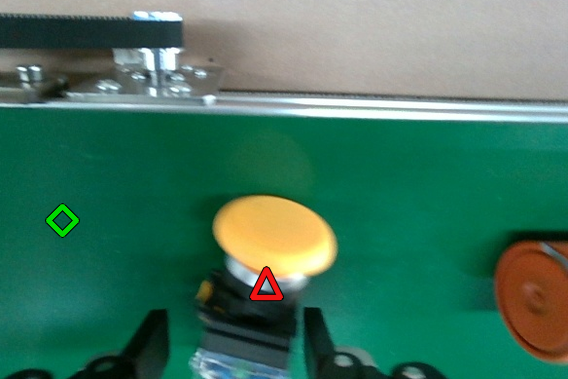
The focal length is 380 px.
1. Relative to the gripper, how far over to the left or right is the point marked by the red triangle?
Right by 0.013 meters.
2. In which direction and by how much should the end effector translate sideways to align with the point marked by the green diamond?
Left by 0.064 meters.
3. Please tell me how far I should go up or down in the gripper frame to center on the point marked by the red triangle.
Up by 0.030 meters.
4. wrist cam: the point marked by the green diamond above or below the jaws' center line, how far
Up by 0.051 meters.
